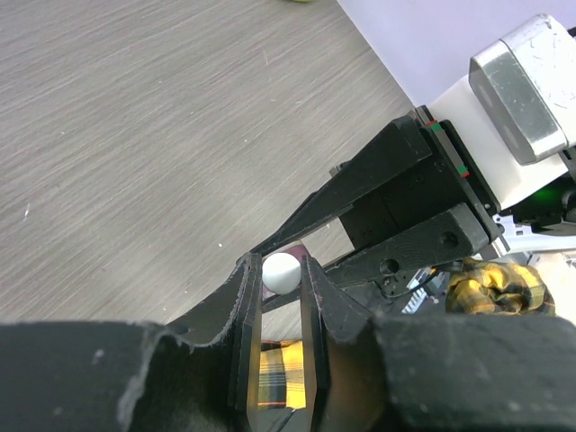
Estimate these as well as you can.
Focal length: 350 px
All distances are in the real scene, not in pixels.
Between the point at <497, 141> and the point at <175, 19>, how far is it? about 56.5 centimeters
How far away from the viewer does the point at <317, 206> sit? about 18.8 centimeters
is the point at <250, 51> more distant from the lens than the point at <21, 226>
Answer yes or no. yes
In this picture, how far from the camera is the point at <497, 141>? about 15.0 centimeters
